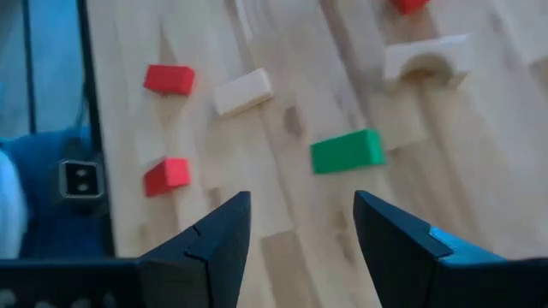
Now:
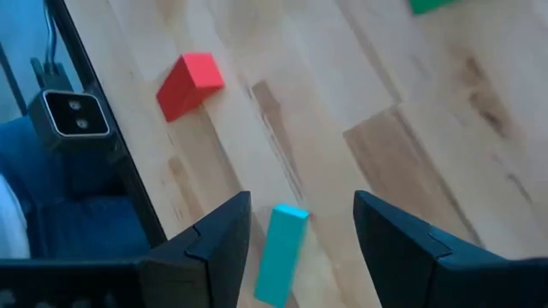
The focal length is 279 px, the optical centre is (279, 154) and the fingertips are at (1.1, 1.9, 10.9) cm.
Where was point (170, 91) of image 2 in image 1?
[153, 178]
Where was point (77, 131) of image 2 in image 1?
[77, 192]
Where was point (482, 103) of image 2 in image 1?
[343, 243]
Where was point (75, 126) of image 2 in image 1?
[77, 189]
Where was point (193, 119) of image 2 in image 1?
[164, 200]
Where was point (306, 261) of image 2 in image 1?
out of view
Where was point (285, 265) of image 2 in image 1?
out of view
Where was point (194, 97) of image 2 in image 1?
[168, 187]
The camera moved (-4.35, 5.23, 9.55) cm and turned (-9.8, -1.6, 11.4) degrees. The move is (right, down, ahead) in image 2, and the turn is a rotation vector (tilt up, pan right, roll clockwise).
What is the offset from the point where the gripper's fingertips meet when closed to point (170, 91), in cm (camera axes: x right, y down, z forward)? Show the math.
Match in image 1: (153, 178)
Lens distortion: small
With the camera's turn undone = (153, 178) rotated by (9.8, 1.6, -11.4) degrees = (165, 154)
Shift in y = 154 − 91 = 63 px
Pixels from centre = 154 − 154 = 0 px
Depth = (focal length × move down − pixels from centre × move ahead) / shift = (279 × 5.23 − 0 × 9.55) / 63 = (1459.17 − 0) / 63 = 1459.17 / 63 = 23.2 cm
Right of the camera = (x − centre x) × depth / focal length = (170 − 279) × 23.2 / 279 = -9.1 cm
Down from the camera = (y − centre y) × depth / focal length = (91 − 154) × 23.2 / 279 = -5.2 cm
From the fingertips = (right, down, depth) − fingertips = (-9.1, -5.2, 23.2) − (1.1, 1.9, 10.9) = (-10.2, -7.1, 12.3) cm
If I closed now, would that point be between the fingertips? no
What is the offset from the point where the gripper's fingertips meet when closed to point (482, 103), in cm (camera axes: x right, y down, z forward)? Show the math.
Match in image 1: (343, 243)
Lens distortion: small
With the camera's turn undone = (343, 243) rotated by (9.8, 1.6, -11.4) degrees = (360, 179)
Shift in x = 360 − 482 = -122 px
Pixels from centre = 360 − 279 = 81 px
Depth = (focal length × move right − pixels from centre × move ahead) / shift = (279 × (-4.35) − 81 × 9.55) / (-122) = (-1213.65 − 773.55) / (-122) = -1987.2 / (-122) = 16.3 cm
Right of the camera = (x − centre x) × depth / focal length = (482 − 279) × 16.3 / 279 = 11.9 cm
Down from the camera = (y − centre y) × depth / focal length = (103 − 154) × 16.3 / 279 = -3.0 cm
From the fingertips = (right, down, depth) − fingertips = (11.9, -3.0, 16.3) − (1.1, 1.9, 10.9) = (10.8, -4.9, 5.4) cm
If I closed now, would that point be between the fingertips? no
